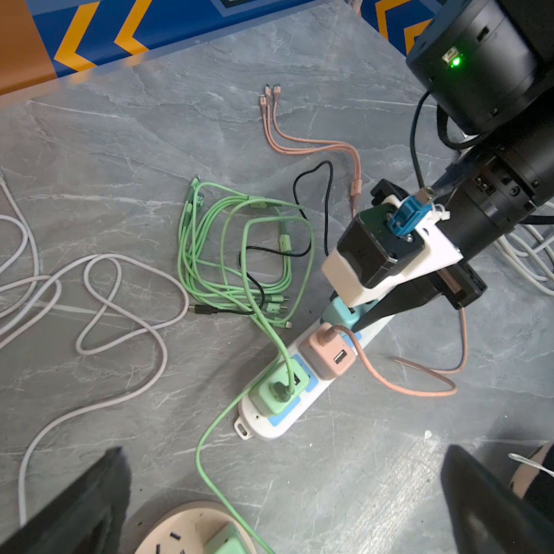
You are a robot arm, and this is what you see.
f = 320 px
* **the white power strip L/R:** left
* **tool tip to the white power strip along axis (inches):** 6
